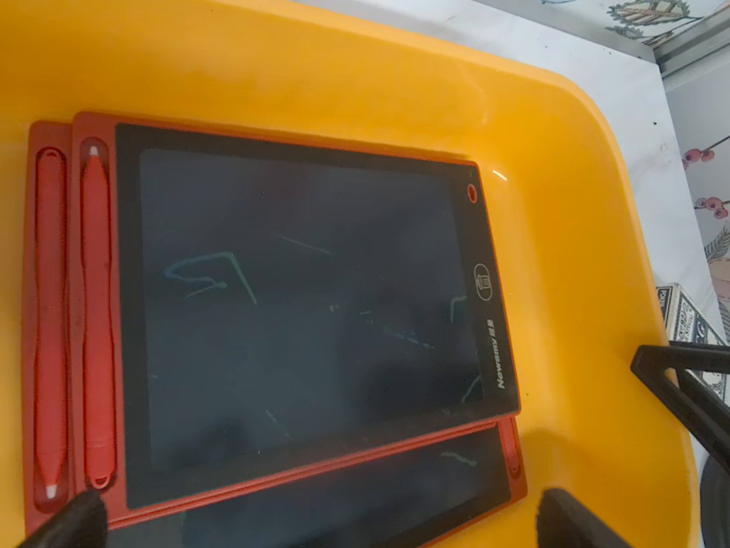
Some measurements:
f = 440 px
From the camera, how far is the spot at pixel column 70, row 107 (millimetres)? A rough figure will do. The spot at pixel column 70, row 107 is at a depth of 158 mm.
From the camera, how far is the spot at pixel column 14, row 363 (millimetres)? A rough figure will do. The spot at pixel column 14, row 363 is at a depth of 144 mm.
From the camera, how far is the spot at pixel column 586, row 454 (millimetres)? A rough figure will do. The spot at pixel column 586, row 454 is at a depth of 267 mm.
